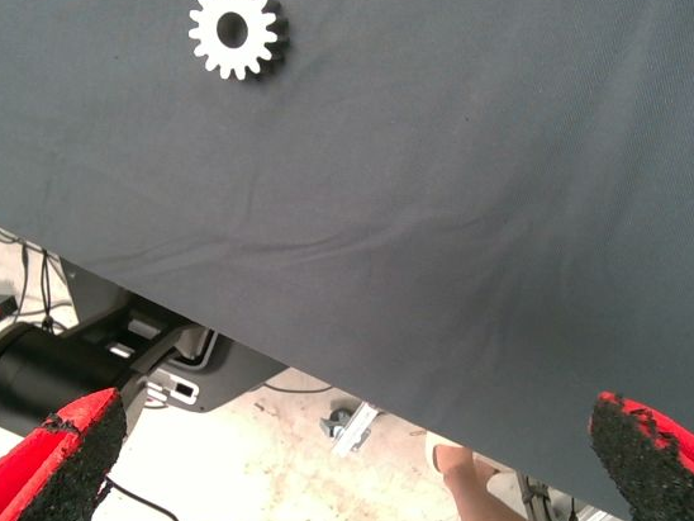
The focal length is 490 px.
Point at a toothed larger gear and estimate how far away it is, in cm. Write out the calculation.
Position in the image: (250, 3)
Opposite edges: (190, 30), (270, 30)
Size in pixels = 270 - 190 = 80 px
Physical size ~ 3.7 cm
Depth = focal length * physical size / size in pixels = 490 * 3.7 / 80 = 22.7 cm
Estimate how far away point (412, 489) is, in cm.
185.1
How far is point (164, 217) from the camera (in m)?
0.29
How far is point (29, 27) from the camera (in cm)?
25.3
